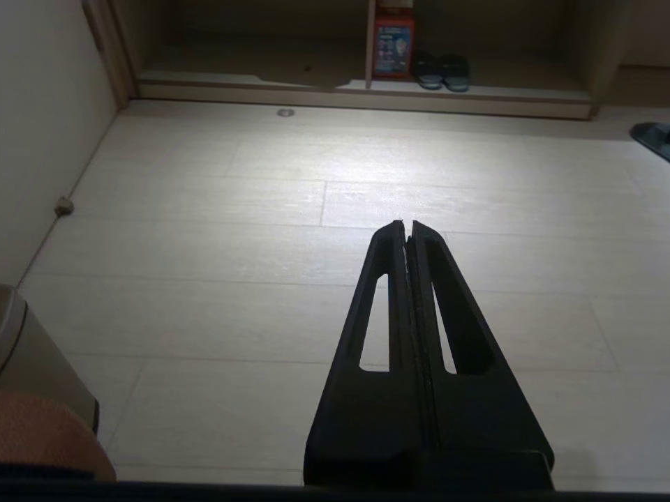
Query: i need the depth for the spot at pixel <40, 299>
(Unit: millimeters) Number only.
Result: 993
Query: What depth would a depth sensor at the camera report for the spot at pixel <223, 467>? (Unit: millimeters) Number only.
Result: 731
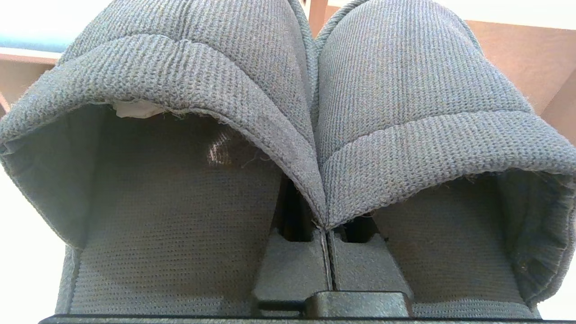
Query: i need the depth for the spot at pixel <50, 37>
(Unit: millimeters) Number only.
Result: 684
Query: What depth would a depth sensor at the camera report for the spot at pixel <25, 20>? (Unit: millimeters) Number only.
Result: 665
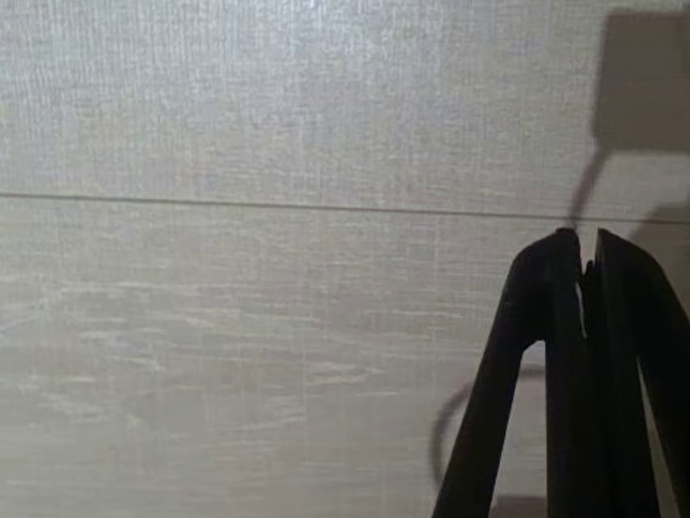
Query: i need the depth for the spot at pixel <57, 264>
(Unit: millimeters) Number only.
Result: 484
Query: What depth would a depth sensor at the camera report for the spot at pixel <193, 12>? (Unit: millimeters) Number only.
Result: 432
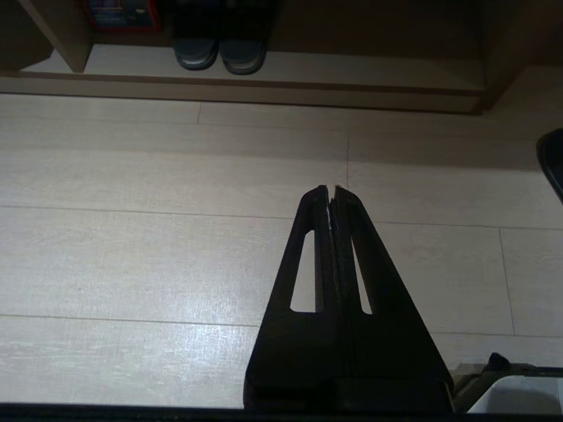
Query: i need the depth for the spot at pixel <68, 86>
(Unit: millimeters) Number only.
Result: 781
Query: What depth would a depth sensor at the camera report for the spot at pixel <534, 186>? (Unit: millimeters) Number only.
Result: 731
